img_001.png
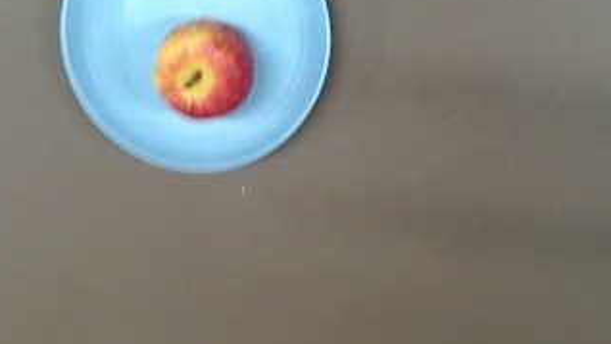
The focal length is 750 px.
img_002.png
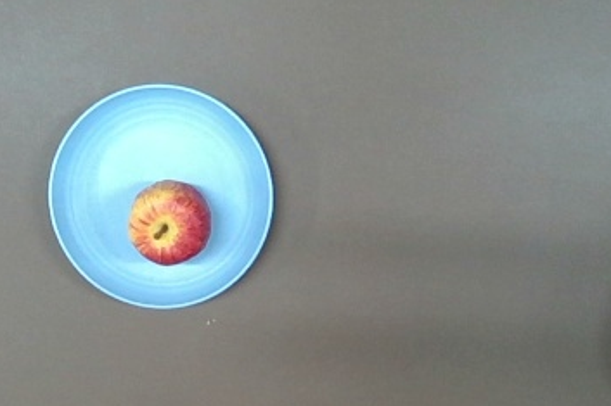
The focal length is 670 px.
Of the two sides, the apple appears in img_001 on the left.
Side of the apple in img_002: left.
